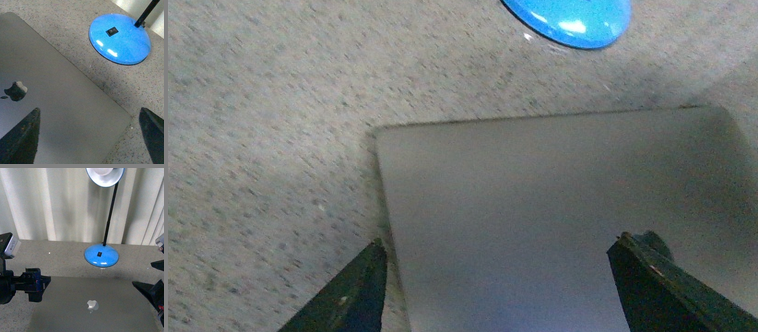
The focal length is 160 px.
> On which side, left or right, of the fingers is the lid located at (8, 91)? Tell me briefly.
The lid located at (8, 91) lies to the gripper's left.
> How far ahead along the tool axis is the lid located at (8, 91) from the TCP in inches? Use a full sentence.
Along the tool axis, the lid located at (8, 91) sits beyond the tool tip by 4.5 in.
